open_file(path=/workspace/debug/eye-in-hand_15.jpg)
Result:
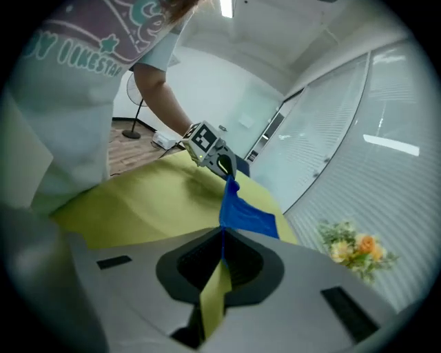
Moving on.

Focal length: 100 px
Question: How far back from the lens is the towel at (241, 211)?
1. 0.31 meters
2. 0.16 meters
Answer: 1

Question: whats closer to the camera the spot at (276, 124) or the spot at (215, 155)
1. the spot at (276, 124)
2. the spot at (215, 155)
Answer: 2

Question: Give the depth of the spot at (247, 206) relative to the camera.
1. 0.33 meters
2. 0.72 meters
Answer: 1

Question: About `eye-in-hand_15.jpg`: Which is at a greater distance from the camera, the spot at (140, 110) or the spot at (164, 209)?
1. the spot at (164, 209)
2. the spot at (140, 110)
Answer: 2

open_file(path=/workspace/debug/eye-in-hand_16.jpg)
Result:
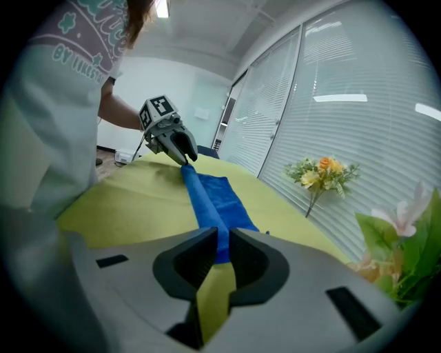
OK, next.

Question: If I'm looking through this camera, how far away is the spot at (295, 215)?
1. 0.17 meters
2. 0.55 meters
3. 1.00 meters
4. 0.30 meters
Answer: 4

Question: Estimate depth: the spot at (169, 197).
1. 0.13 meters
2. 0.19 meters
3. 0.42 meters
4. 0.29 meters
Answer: 2

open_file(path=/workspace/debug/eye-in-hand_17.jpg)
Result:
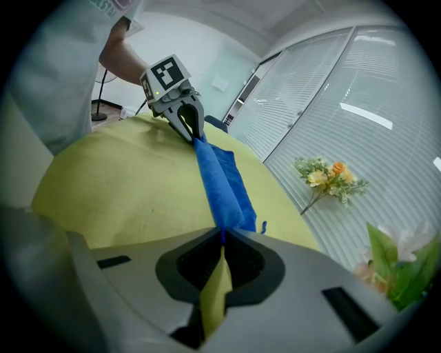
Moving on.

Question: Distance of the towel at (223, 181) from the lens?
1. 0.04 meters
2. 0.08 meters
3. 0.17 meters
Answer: 3

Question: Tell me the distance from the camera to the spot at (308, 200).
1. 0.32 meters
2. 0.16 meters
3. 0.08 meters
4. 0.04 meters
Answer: 1

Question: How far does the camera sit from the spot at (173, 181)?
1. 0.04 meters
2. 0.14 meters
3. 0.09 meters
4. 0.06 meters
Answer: 2

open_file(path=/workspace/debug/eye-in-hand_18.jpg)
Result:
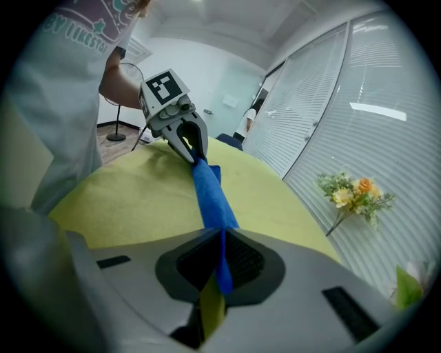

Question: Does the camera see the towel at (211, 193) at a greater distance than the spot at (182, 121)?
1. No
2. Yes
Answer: 1

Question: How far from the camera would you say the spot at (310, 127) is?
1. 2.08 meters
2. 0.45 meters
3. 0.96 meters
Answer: 2

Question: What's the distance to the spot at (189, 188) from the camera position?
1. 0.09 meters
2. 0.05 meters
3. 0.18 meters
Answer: 3

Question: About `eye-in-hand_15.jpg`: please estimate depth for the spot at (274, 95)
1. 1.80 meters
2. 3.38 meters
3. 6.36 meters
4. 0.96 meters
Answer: 1

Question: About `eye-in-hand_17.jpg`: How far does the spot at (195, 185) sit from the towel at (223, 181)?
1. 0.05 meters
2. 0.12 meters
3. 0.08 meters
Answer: 1

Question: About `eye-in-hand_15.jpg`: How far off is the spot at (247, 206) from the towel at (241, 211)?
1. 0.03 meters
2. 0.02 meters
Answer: 1

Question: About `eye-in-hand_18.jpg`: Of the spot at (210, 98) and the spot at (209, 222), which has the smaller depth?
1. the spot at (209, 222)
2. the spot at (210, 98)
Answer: 1

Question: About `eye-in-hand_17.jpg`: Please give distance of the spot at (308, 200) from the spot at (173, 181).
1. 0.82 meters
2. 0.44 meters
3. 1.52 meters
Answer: 2

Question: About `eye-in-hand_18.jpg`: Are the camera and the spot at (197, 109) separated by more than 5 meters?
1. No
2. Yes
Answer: 1

